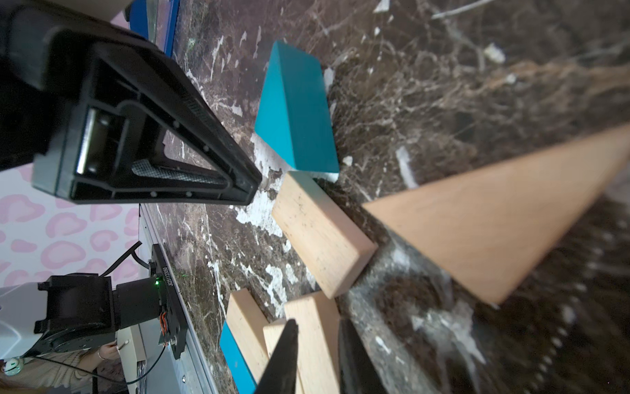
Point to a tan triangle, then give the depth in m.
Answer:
[489,214], 0.050 m

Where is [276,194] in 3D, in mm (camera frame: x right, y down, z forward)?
(-27, -1, 159)

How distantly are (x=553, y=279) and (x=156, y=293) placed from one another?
461 millimetres

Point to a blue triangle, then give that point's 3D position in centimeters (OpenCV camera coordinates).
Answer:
(295, 111), at (-0.9, -3.5, 10.3)

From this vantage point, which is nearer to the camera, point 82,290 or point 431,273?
point 431,273

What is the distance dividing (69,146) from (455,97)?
151 mm

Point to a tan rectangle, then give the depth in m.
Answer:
(321,237), 0.108 m

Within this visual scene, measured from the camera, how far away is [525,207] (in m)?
0.05

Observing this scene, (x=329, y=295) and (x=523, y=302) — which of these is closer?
(x=523, y=302)

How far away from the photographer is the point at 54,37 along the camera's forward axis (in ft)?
0.26

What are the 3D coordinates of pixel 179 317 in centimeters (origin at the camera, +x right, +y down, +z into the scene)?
(-19.6, 16.2, 33.2)

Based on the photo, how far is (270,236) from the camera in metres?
0.17

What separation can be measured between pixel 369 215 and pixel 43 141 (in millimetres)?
138

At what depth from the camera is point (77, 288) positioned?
12.54 inches

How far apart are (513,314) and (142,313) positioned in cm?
45.6

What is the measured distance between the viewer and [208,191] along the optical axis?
128mm

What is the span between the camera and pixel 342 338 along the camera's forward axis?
0.08 m

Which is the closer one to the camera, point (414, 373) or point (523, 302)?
point (523, 302)

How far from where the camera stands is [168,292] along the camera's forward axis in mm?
361

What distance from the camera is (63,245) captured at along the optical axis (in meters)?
0.55
